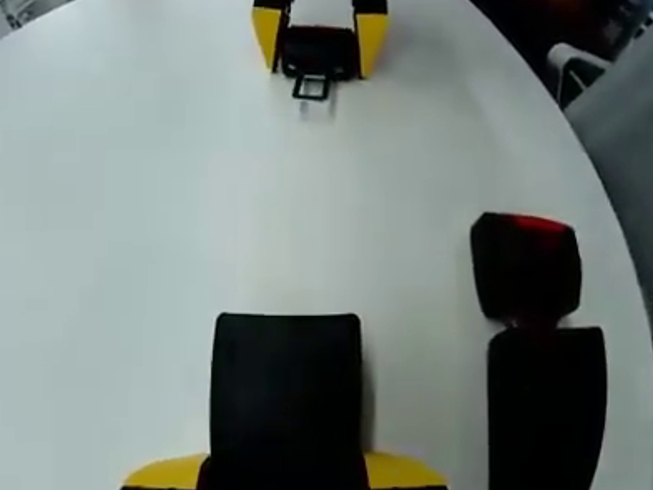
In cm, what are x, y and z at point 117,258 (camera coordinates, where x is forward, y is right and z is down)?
(15.7, -10.6, 0.5)

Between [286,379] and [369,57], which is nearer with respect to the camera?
[286,379]

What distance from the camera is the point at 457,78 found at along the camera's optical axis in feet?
0.798

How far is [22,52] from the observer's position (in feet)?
1.032

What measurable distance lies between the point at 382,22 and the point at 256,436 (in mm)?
236

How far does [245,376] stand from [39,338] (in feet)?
0.418

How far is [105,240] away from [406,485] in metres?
0.178

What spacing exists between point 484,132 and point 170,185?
0.200 meters

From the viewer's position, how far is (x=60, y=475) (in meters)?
0.101

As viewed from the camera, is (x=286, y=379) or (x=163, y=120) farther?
(x=163, y=120)

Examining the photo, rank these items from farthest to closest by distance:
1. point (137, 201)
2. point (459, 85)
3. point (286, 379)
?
point (459, 85) → point (137, 201) → point (286, 379)

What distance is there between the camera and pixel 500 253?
135 mm

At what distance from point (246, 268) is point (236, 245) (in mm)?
13

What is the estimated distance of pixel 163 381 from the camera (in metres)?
0.130

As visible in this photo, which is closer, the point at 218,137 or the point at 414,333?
the point at 414,333

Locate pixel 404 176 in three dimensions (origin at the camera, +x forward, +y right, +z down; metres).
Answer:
(0.188, 0.043, -0.038)

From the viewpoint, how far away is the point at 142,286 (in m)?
0.150

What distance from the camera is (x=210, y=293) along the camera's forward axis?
0.495 ft

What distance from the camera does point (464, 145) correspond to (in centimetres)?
20.5

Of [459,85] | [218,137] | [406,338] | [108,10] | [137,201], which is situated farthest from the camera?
[108,10]

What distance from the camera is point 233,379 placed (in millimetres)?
99

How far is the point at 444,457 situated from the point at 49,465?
0.599ft

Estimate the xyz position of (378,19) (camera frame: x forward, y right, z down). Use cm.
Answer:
(19.5, 3.8, -14.8)
